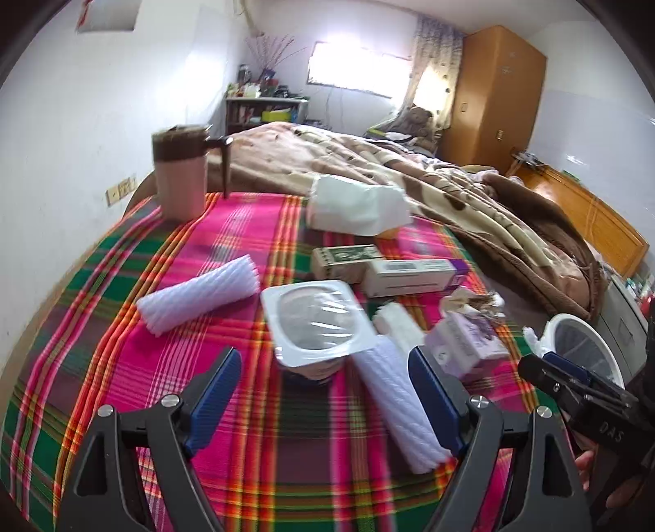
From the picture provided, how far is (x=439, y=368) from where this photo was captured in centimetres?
9.1

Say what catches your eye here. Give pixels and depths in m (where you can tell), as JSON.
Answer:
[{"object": "empty yogurt cup", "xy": [317, 323], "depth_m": 0.151}, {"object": "plaid cloth", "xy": [197, 360], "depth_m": 0.170}, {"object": "pink lidded mug", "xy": [180, 176], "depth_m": 0.270}, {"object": "brown blanket", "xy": [471, 192]}, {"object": "white ribbed foam sleeve", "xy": [393, 397], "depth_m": 0.148}, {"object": "tissue pack", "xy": [356, 205], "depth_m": 0.317}]

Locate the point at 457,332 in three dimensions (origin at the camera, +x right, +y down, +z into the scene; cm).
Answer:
(9.9, 3.7, 16.7)

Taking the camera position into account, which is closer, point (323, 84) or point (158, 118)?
point (158, 118)

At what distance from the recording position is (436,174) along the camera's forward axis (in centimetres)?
80.4

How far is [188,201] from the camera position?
30.1 cm

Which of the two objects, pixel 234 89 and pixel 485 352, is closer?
pixel 485 352

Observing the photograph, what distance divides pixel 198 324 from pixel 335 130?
2.602 m

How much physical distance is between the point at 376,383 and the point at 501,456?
0.453 ft

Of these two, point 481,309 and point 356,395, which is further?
point 481,309

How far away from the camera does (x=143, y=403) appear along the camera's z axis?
132 mm

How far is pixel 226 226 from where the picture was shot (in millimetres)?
312

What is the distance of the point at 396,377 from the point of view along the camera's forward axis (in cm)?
15.8

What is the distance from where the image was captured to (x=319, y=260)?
9.59 inches

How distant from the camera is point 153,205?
0.337 meters

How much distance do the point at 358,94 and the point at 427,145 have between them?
33.94 inches

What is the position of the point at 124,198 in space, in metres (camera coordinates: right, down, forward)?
(-1.066, -0.449, 0.978)

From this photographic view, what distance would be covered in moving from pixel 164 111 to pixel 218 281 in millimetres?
1602
